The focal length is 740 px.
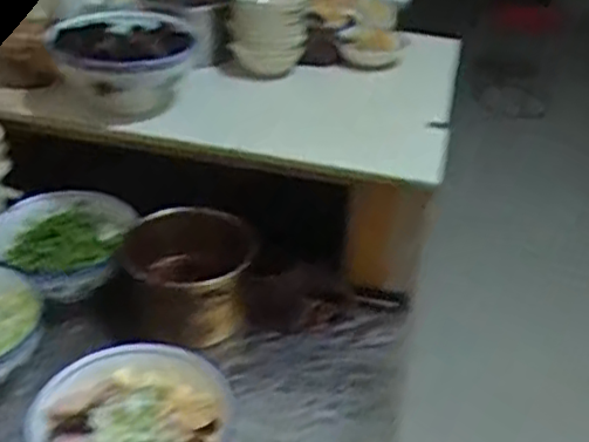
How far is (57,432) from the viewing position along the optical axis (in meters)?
0.76

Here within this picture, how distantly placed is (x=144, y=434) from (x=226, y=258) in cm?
30.3

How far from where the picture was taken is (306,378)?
3.082 feet

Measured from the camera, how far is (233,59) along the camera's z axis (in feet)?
3.83

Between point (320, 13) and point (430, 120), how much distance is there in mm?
368

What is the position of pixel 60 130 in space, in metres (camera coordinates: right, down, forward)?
(-0.324, -0.125, 1.031)

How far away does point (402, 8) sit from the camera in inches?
85.71

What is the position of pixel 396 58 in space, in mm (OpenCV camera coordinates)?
(158, -253, 1147)

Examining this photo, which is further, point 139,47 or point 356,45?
point 356,45

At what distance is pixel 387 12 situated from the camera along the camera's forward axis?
2208mm

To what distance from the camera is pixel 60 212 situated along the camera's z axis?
3.521 feet

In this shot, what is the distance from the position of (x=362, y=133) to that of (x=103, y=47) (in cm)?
40.5

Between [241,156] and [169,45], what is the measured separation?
0.613 feet

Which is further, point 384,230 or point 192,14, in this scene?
point 192,14

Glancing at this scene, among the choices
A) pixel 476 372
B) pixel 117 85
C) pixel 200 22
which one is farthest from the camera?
pixel 476 372

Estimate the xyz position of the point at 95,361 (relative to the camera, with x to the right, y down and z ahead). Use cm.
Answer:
(-21.5, 15.2, 81.4)

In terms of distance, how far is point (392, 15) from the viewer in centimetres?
216.4

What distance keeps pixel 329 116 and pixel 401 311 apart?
32.9 centimetres

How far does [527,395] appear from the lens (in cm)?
206.8

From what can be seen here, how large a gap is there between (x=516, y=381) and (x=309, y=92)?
1.25 m

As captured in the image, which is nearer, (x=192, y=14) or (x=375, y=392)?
(x=375, y=392)

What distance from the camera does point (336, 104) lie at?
1.15 metres

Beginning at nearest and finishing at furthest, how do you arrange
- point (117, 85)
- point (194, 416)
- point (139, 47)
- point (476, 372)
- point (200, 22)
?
point (194, 416) → point (117, 85) → point (139, 47) → point (200, 22) → point (476, 372)
